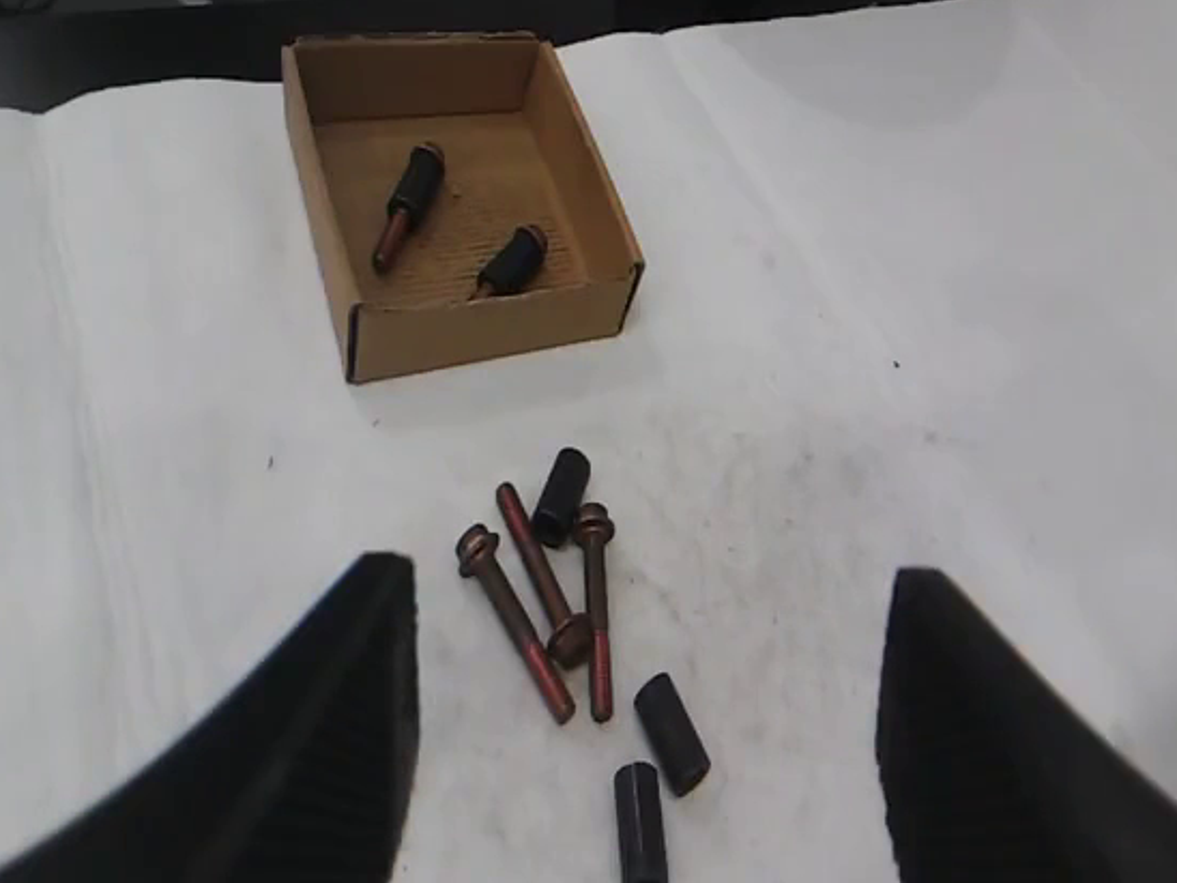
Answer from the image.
Q1. Can you estimate how wide the box actually is?
A1. 13.7 centimeters

Q2. The bolts at (540, 587) are how far from the box at (460, 331)?
A2. 11.0 centimeters

